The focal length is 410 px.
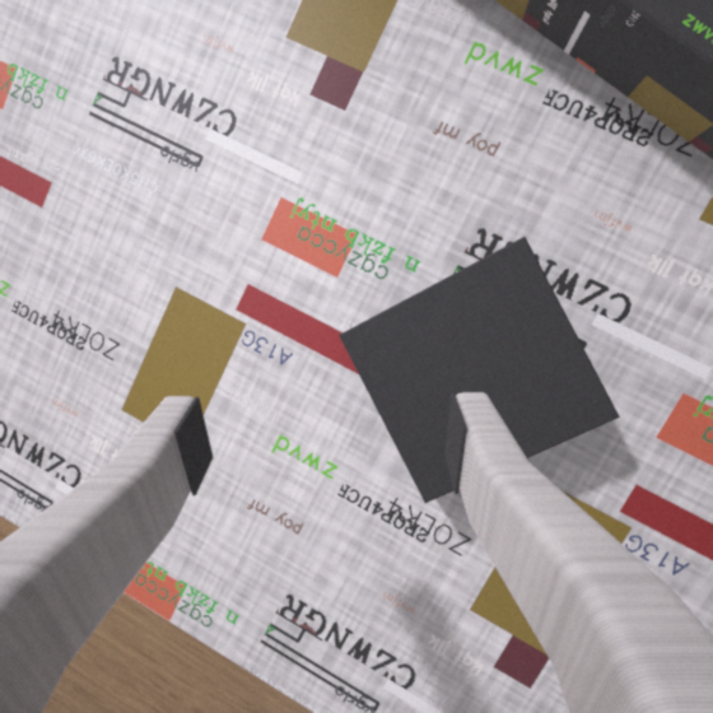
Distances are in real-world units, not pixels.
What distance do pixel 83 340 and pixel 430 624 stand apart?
207mm

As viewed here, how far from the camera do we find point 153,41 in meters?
0.185

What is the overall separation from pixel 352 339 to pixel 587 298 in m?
0.096

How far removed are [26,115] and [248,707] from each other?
1.333m

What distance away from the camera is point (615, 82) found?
0.156m

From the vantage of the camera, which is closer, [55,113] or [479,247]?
[479,247]

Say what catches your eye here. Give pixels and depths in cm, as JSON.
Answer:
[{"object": "box", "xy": [475, 350], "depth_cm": 14.9}]

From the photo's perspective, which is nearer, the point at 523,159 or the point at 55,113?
the point at 523,159

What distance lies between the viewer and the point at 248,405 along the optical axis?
0.616 feet

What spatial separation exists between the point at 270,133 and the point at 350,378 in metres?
0.113

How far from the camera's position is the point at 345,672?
0.617 feet

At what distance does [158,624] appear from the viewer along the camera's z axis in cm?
108.0

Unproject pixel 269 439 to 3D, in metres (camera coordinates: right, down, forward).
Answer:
(-0.040, 0.038, 0.187)

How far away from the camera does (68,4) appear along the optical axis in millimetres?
190

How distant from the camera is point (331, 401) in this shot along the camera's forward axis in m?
0.182

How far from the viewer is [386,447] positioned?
180 millimetres

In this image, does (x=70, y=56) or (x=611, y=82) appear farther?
(x=70, y=56)

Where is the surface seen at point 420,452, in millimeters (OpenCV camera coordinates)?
(24, 36, 154)
